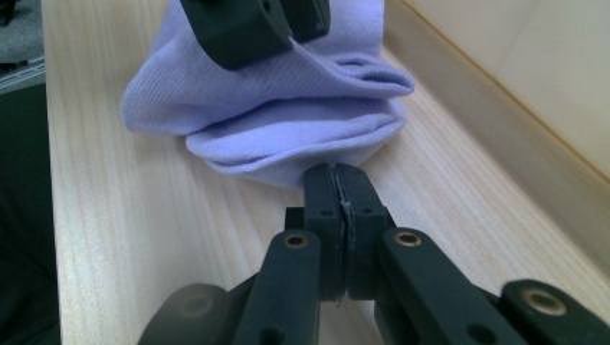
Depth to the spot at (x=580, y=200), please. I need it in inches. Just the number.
4.3
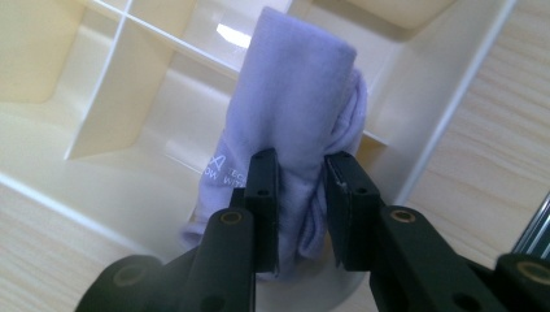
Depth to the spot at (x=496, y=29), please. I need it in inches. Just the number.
2.9
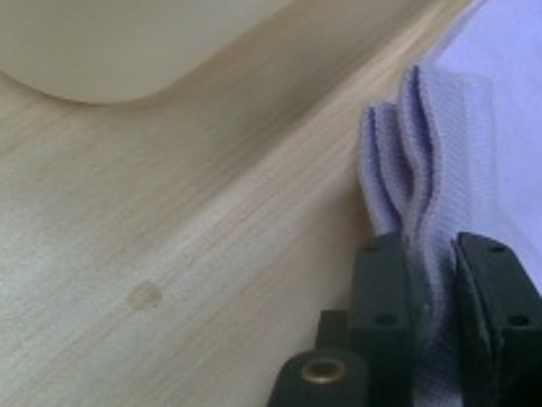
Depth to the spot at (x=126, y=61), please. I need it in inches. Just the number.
4.6
